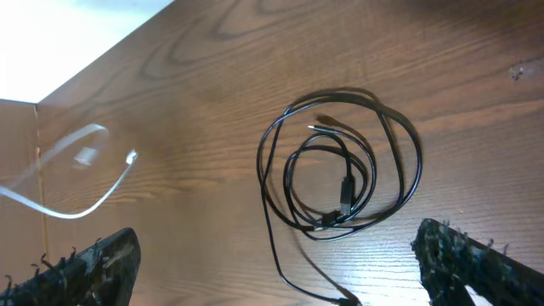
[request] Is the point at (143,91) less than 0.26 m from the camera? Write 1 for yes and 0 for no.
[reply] 0
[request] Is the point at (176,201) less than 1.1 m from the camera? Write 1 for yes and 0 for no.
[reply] 1
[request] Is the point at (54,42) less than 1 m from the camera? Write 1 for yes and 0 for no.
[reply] 1
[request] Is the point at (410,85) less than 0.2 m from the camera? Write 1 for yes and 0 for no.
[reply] 0
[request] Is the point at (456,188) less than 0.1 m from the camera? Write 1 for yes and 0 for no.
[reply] 0
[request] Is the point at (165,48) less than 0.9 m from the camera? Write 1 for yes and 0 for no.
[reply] 1
